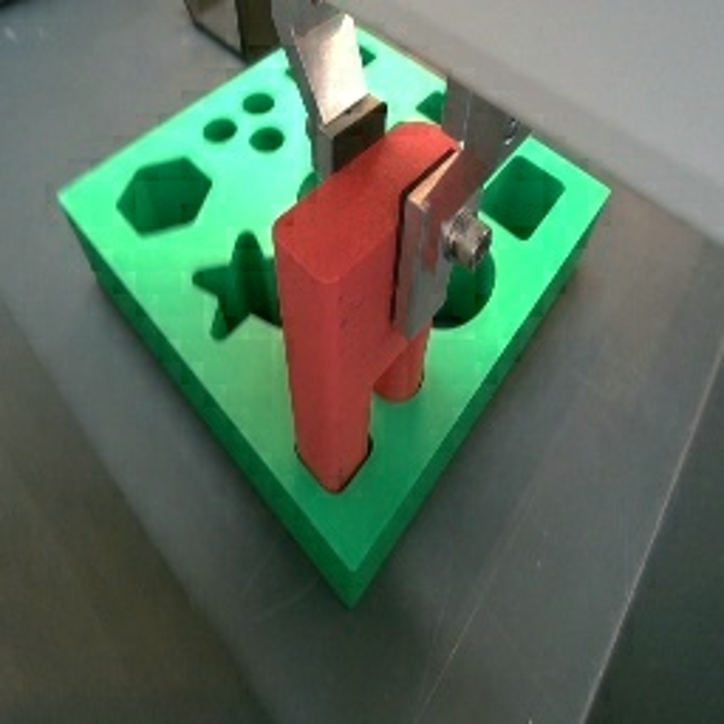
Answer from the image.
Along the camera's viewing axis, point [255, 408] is 193 millimeters out.
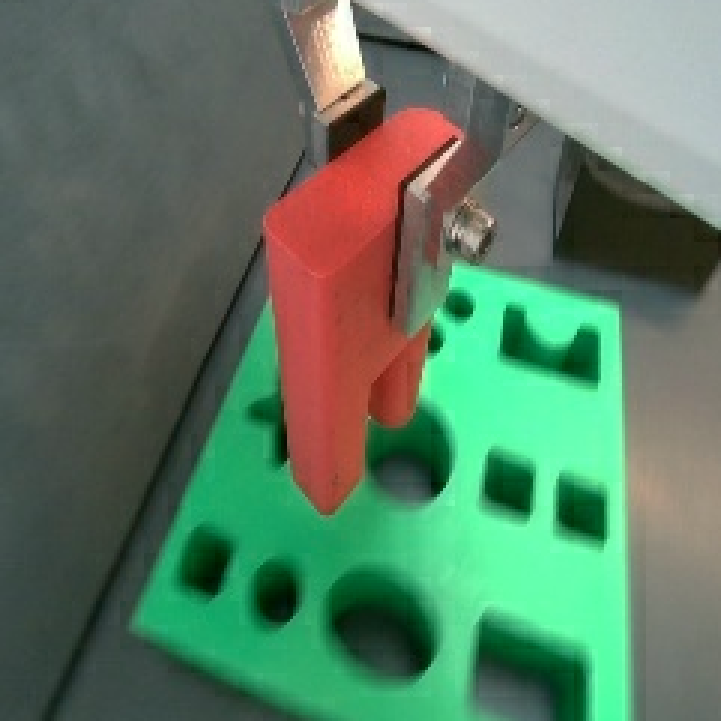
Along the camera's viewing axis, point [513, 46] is 68 millimeters out.
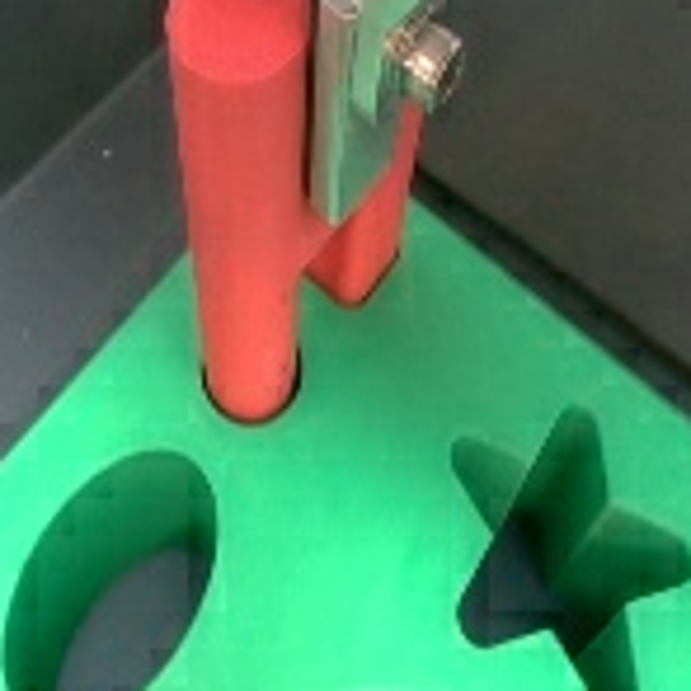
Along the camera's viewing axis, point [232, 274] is 142 millimeters out.
